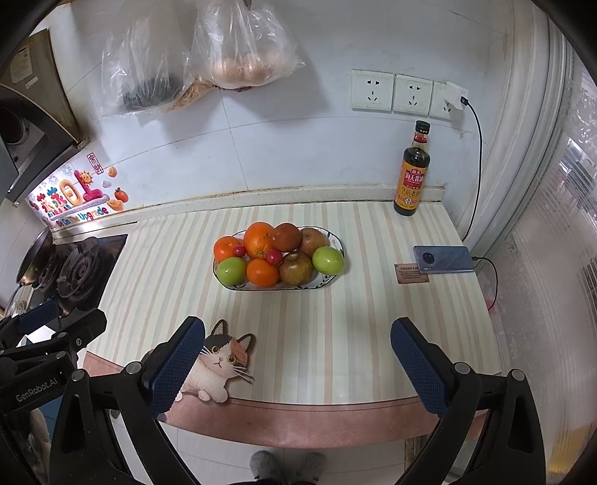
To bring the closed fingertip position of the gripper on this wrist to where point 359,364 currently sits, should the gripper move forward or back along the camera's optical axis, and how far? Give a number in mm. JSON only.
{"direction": "forward", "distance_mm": 225}

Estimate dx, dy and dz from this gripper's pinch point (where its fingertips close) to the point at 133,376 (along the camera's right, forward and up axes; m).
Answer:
(-0.062, -0.069, -0.009)

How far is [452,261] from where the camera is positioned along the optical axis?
0.444m

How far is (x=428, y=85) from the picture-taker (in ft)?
1.051

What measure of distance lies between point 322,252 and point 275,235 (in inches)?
3.55

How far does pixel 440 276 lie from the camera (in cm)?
43.4

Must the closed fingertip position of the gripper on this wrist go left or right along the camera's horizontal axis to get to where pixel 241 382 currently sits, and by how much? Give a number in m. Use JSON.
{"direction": "left", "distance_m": 0.098}

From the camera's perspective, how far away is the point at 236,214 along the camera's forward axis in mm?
607

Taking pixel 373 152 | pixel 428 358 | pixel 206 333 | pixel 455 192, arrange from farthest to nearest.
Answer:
1. pixel 455 192
2. pixel 373 152
3. pixel 206 333
4. pixel 428 358

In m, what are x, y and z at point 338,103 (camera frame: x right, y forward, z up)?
(0.083, 0.392, 0.306)

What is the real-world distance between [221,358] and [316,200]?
1.452 ft

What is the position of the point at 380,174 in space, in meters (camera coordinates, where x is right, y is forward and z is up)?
(0.210, 0.536, 0.201)

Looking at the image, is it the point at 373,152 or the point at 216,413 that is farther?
the point at 373,152

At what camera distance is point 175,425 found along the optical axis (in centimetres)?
29.9

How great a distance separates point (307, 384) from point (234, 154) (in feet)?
1.669

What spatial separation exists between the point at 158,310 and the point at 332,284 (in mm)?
394

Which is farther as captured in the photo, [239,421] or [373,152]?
[373,152]

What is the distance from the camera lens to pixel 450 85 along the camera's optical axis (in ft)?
0.964

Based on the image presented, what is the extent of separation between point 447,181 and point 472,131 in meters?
0.171

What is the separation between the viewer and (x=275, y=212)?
0.596 m

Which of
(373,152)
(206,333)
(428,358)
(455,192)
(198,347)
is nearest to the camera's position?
(428,358)

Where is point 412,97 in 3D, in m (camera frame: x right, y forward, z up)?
(0.239, 0.352, 0.325)

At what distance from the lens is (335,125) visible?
43.7 centimetres

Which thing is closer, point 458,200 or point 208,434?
point 208,434

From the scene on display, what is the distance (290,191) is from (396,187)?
0.927 ft

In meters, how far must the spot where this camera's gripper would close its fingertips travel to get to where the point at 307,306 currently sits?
0.309

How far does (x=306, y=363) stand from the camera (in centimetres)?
36.5
